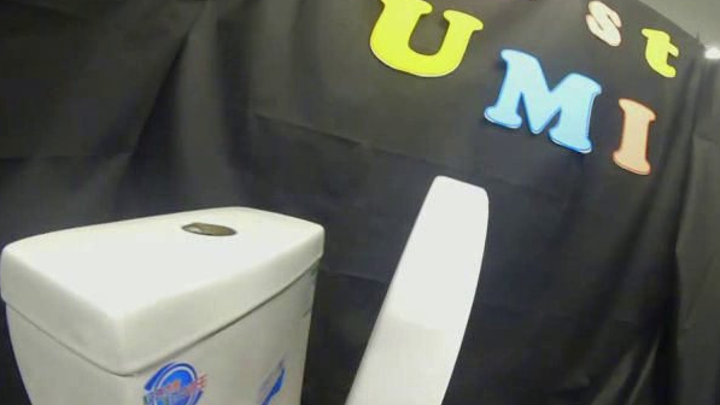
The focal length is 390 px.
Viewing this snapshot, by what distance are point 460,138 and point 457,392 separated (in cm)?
84.0

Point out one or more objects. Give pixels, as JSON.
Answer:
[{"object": "toilet lid", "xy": [419, 335]}, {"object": "tank", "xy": [159, 311]}]

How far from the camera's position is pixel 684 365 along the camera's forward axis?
2.412 ft

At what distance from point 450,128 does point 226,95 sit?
24.50 inches

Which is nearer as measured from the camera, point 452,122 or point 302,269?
point 302,269

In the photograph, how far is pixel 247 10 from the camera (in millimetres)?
1030

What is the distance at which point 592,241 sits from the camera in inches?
41.12

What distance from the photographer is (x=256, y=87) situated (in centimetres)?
102.2

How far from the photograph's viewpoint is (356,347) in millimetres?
989

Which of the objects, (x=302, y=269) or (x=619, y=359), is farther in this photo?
(x=619, y=359)

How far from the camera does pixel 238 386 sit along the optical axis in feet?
0.83

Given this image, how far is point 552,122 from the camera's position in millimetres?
1089

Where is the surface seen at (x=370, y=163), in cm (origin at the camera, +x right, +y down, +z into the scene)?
(2.6, -11.9, 103.7)

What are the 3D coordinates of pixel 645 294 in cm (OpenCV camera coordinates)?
(89.2, 29.8, 97.4)

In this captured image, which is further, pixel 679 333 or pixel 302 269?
pixel 679 333

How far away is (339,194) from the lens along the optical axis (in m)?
1.02

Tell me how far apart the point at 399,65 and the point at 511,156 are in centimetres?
44.3

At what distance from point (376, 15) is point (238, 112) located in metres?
0.53
